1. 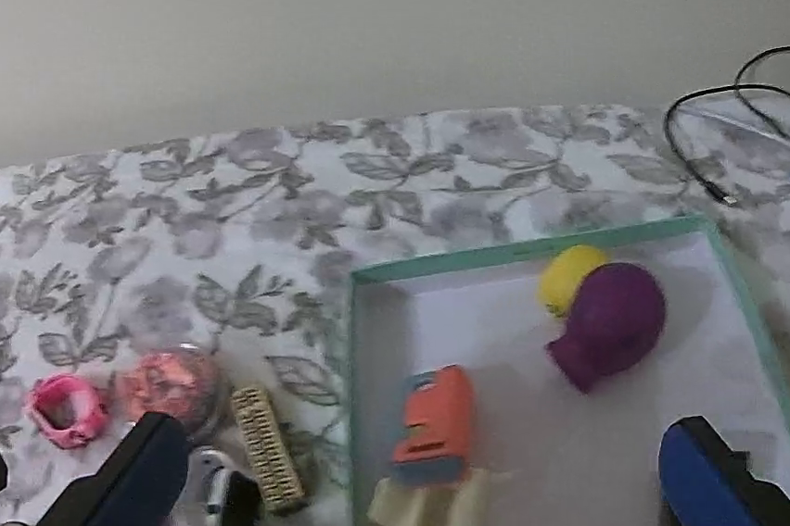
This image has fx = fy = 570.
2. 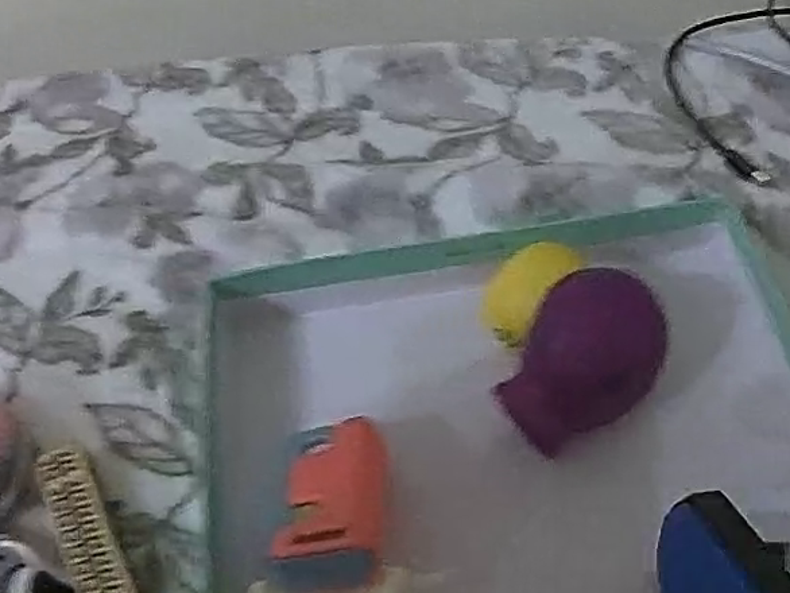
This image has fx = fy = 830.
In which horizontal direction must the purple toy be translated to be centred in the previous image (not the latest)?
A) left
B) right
A) left
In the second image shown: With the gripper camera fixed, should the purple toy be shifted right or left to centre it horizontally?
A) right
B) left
B) left
